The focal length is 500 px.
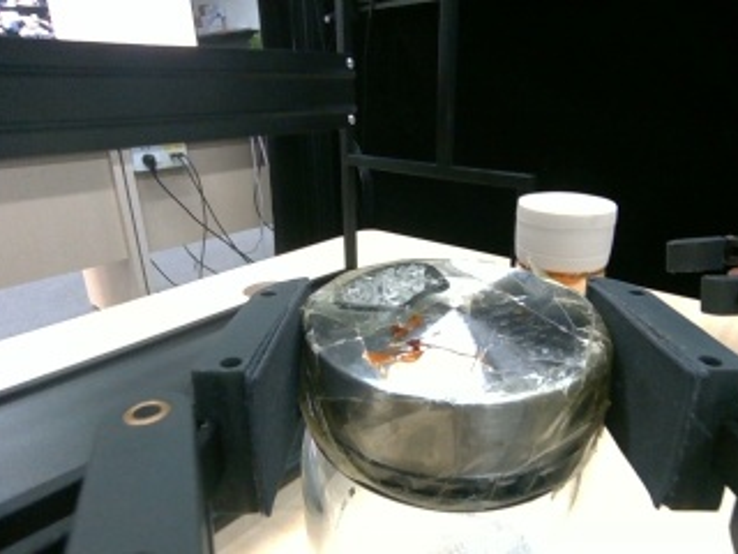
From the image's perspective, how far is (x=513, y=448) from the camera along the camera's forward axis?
73 mm

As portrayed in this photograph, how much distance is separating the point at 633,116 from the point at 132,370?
0.949 m

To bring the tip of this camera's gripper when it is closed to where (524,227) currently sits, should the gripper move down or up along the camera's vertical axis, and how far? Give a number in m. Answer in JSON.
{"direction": "up", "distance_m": 0.035}

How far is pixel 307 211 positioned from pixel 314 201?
0.041 metres

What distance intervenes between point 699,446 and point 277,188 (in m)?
1.378

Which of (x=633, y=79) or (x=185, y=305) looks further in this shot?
(x=633, y=79)

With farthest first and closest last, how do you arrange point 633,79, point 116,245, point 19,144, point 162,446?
point 116,245 → point 633,79 → point 19,144 → point 162,446

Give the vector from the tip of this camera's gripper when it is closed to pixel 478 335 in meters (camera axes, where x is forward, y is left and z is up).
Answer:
(-0.026, -0.001, -0.003)

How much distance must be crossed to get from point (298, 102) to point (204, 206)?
133.5cm

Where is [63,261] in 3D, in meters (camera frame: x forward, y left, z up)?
(1.366, 0.793, 0.039)

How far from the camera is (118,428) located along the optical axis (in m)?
0.066

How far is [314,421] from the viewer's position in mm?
86

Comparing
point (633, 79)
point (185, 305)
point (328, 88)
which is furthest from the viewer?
point (633, 79)

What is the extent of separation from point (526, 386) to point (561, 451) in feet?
0.044

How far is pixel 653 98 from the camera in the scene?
0.889m

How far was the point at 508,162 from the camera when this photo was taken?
3.743 feet

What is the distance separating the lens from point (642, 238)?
3.204 feet

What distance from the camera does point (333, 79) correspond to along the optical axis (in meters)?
0.376

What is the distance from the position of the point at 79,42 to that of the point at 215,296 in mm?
292

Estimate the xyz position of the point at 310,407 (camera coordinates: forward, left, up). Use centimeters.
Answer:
(8.8, 1.0, -2.2)

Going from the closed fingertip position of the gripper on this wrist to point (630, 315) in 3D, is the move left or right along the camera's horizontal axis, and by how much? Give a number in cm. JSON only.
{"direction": "right", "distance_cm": 2.7}

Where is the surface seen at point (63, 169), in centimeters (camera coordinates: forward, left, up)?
(131.9, 76.6, 27.0)

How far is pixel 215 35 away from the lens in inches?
183.22

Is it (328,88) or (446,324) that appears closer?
(446,324)

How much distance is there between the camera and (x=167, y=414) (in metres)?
0.068

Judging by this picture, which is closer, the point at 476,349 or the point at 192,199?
the point at 476,349

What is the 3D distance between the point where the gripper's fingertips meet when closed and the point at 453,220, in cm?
110.3
